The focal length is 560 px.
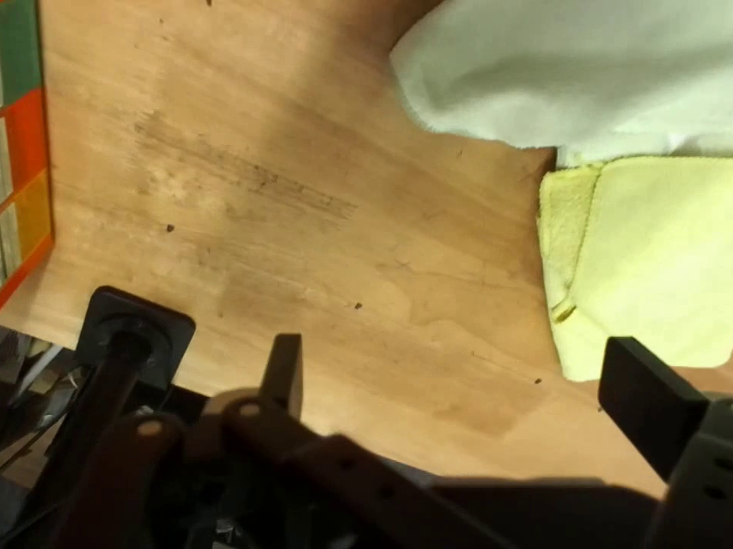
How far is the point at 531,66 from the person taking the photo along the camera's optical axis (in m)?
0.276

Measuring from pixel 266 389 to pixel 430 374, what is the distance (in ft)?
1.091

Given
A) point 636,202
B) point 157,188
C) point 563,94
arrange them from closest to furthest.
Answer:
1. point 563,94
2. point 636,202
3. point 157,188

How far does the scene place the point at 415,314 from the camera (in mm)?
409

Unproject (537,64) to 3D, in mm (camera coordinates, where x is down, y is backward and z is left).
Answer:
(-102, -276, -83)

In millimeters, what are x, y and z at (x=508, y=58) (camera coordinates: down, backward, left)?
(-105, -276, -69)

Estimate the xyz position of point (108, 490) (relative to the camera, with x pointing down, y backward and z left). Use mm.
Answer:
(35, -89, 42)

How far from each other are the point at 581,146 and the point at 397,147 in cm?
10.0

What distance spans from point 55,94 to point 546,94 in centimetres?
26.6

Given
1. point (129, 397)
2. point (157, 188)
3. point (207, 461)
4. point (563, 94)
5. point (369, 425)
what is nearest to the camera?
point (207, 461)

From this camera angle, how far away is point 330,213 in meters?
0.358

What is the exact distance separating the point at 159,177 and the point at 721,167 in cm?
31.9

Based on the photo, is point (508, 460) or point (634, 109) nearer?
point (634, 109)

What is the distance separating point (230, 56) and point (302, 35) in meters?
0.041

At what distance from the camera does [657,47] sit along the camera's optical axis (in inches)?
10.58

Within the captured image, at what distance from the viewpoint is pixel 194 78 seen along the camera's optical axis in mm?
305

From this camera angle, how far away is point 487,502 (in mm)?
91

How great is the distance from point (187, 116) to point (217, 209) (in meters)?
0.062

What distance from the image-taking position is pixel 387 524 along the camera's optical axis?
77 millimetres

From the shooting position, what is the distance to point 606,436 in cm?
48.4

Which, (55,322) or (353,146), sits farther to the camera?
(55,322)

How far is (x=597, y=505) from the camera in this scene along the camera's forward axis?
3.60 inches

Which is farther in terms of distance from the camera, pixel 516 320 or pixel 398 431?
pixel 398 431
